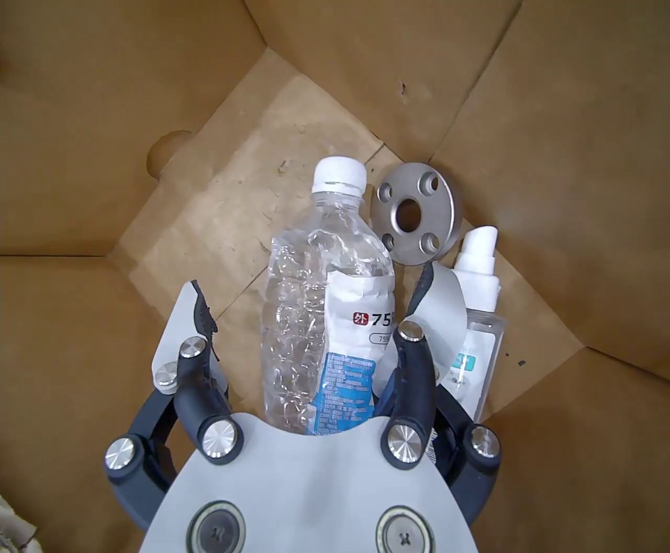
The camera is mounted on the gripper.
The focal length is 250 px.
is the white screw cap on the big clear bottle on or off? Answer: on
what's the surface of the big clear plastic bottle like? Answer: It's shiny and see-through, with a crinkled, dimpled look.
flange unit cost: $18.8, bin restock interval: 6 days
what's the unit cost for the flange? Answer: The flange unit cost is $18.8.
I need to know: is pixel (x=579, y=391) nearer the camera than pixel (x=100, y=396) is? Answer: yes
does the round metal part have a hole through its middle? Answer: Yes, there's a round hole in the center.
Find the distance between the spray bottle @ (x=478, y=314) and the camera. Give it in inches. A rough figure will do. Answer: roughly 5 inches
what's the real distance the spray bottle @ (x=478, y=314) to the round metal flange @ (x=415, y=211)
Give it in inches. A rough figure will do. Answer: roughly 3 inches
